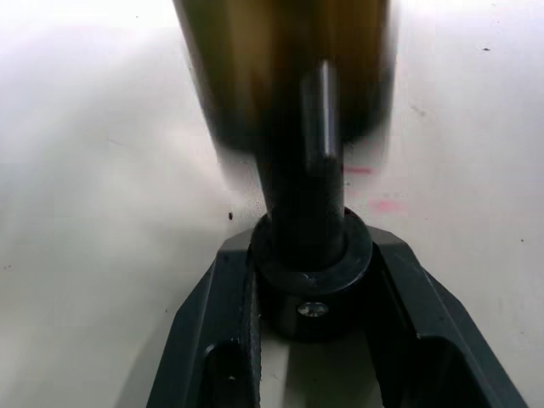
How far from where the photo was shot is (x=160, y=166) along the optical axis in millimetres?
140

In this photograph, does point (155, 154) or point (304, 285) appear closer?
point (304, 285)

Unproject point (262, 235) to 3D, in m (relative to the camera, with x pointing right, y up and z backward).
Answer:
(-0.002, -0.008, -0.079)

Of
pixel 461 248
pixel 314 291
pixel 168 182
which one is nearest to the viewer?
pixel 314 291

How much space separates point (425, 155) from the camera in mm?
132

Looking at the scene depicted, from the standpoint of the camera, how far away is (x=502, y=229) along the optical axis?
0.106 meters

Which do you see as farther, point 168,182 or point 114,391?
point 168,182

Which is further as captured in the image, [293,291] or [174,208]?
[174,208]

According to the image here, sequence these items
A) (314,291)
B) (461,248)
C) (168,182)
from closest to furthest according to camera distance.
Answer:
(314,291) → (461,248) → (168,182)

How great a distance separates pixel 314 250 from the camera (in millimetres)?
69

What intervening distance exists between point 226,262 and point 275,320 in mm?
21

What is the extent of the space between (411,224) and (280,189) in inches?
2.60

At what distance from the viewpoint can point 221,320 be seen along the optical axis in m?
0.060

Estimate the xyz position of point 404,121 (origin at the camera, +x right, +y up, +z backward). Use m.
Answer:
(0.058, 0.036, -0.148)

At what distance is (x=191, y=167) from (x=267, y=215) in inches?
2.51

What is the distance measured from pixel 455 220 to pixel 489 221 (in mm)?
11

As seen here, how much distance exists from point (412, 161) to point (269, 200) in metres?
0.085

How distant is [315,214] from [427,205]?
2.69 inches

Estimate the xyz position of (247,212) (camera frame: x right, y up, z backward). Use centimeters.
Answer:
(-0.9, -0.3, -11.8)

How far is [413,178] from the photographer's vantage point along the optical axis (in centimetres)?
12.4

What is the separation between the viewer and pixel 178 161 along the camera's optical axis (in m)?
0.140

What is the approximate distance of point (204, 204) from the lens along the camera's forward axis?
4.82 inches

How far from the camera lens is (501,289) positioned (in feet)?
0.305
